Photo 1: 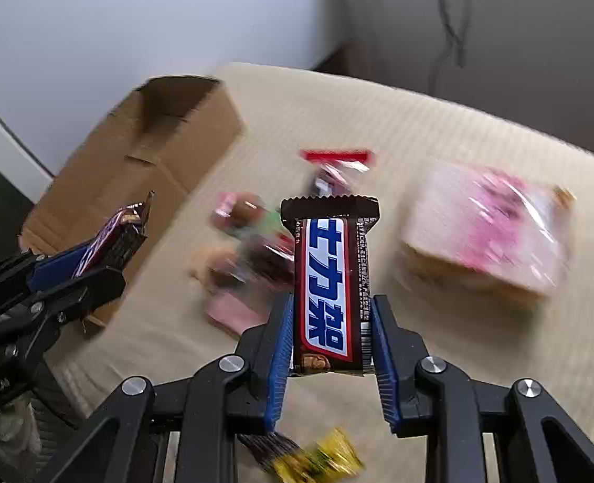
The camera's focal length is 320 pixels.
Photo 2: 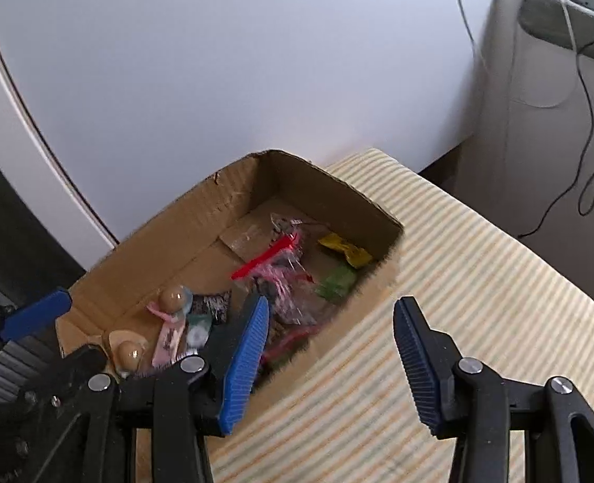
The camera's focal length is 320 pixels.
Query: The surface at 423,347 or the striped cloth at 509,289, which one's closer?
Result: surface at 423,347
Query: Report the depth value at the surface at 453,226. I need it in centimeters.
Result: 27.9
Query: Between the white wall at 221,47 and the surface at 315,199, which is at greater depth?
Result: surface at 315,199
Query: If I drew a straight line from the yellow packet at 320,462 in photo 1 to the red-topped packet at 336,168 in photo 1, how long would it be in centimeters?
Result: 19.0
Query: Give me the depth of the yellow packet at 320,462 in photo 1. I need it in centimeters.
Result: 14.8
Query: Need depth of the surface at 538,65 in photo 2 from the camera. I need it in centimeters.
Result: 34.6
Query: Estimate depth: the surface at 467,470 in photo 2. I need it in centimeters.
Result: 4.2
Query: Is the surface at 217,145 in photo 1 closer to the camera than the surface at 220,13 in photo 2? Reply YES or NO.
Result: NO.
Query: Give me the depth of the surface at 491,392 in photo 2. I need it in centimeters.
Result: 6.0
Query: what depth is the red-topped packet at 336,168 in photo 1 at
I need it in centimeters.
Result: 22.3
